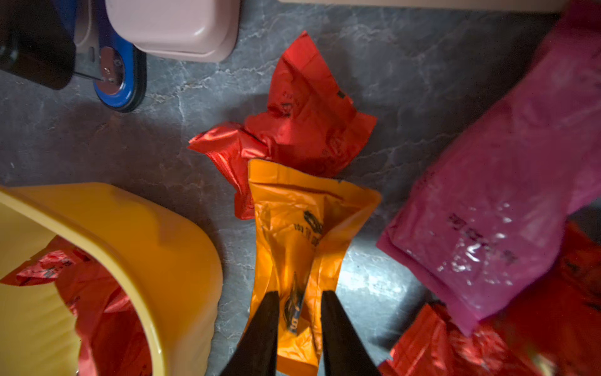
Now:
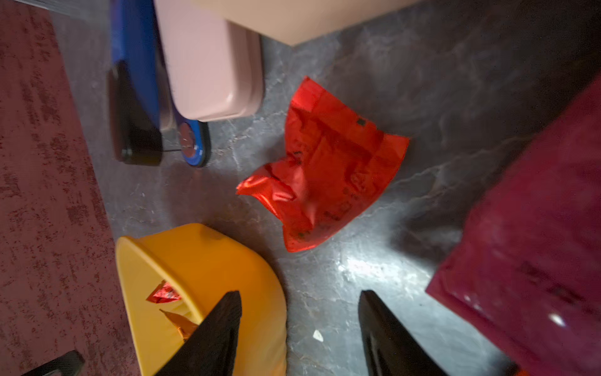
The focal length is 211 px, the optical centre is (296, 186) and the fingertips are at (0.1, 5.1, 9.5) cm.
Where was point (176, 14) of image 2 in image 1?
out of view
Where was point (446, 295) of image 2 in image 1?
[391, 247]
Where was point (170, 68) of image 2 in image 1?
out of view
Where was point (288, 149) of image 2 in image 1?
[274, 101]
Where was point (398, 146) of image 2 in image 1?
[368, 123]
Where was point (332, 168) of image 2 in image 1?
[315, 129]
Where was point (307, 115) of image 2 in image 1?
[297, 72]
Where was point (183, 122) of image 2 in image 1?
[107, 46]
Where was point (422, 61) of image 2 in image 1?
[394, 59]
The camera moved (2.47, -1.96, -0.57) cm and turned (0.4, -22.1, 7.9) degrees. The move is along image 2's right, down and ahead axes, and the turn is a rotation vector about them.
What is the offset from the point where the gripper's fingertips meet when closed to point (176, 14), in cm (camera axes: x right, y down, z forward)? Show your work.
Same point in image 1: out of view, so can't triangulate
Estimated depth ~ 12.9 cm
Right of the camera ~ -7.4 cm
Down from the camera ~ -9.8 cm
From the fingertips = (right, down, depth) - fingertips = (-7.4, -9.8, 12.9) - (0.1, 5.1, 9.5) = (-7.5, -14.9, 3.4) cm
Between the fingers? no
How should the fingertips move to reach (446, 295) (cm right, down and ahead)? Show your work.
Same point in image 1: (391, 247)
Lens distortion: small
Corrected for the turn = (391, 247) rotated by (-0.4, 22.1, -7.9) degrees = (529, 244)
Disparity in x = 529 - 446 = 83 px
Pixels from centre = 529 - 296 = 233 px
Depth = (focal length * move right - pixels from centre * move ahead) / disparity = (211 * 2.47 - 233 * (-0.57)) / 83 = (521.17 - (-132.81)) / 83 = 653.98 / 83 = 7.9 cm
Right of the camera ~ 5.6 cm
Down from the camera ~ 3.8 cm
From the fingertips = (right, down, depth) - fingertips = (5.6, 3.8, 7.9) - (0.1, 5.1, 9.5) = (5.5, -1.3, -1.6) cm
Between the fingers? no
